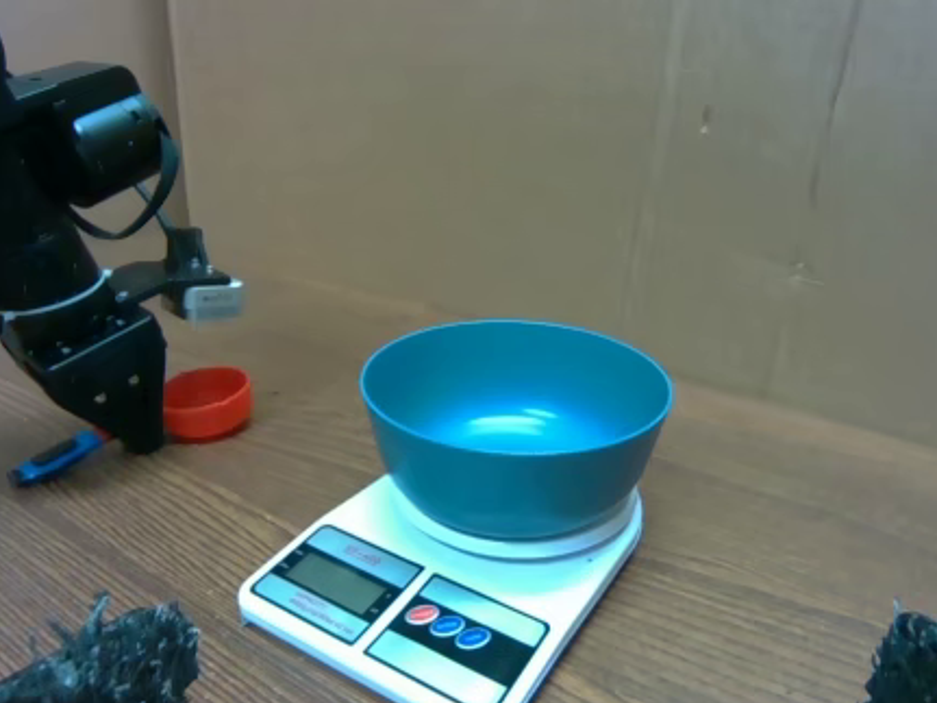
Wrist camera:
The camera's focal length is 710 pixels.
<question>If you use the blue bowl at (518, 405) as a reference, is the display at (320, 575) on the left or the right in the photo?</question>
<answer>Left</answer>
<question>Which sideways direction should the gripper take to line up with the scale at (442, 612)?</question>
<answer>Left</answer>
